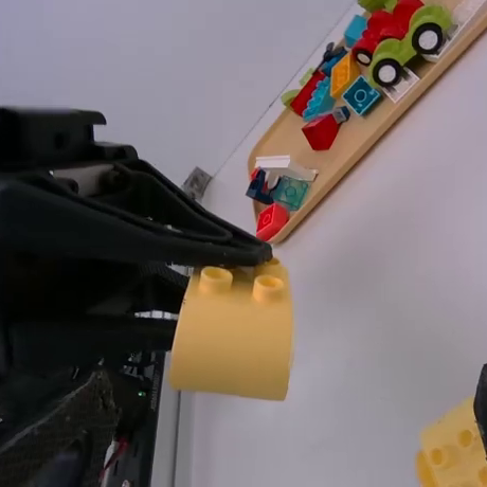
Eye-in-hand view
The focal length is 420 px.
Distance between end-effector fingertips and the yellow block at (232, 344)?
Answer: 2.3 cm.
